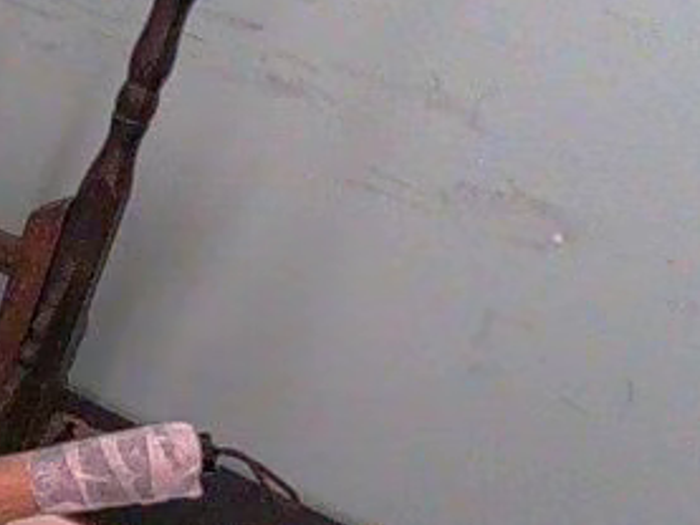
distance from camera to the spot at pixel (x=622, y=238) (mm): 392
depth reading for the spot at pixel (x=362, y=225) (mm): 405
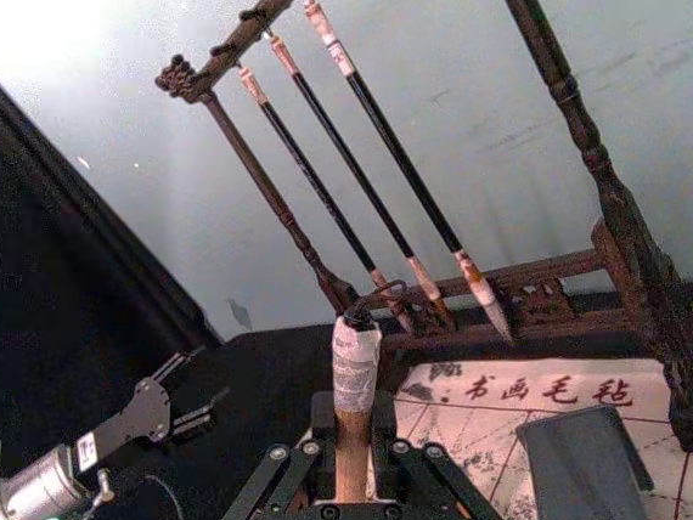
distance from camera to the spot at pixel (x=341, y=413) (mm): 147
depth reading for the spot at pixel (x=217, y=386) (mm): 788
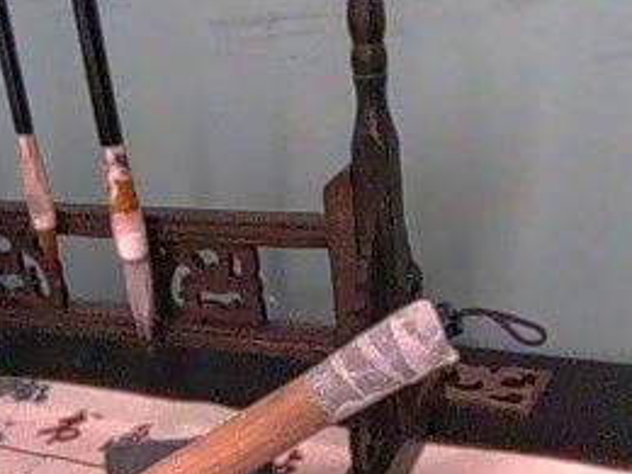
distance from camera to the spot at pixel (x=103, y=285) (mm): 562
depth reading for the spot at pixel (x=482, y=443) (mm): 381
